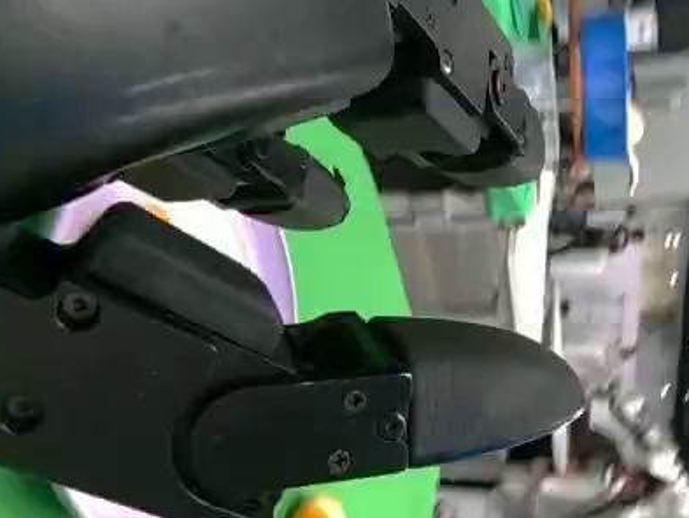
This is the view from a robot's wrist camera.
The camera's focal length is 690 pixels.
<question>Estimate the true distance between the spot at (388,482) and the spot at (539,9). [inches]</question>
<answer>approx 39 in</answer>
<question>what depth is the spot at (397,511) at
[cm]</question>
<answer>The camera is 68 cm from the spot at (397,511).</answer>
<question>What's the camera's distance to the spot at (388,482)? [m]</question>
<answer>About 0.66 m.</answer>
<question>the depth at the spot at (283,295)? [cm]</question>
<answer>Its depth is about 41 cm.</answer>
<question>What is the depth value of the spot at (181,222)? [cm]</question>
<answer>The camera is 35 cm from the spot at (181,222).</answer>
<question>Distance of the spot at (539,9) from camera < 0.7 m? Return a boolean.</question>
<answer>False</answer>
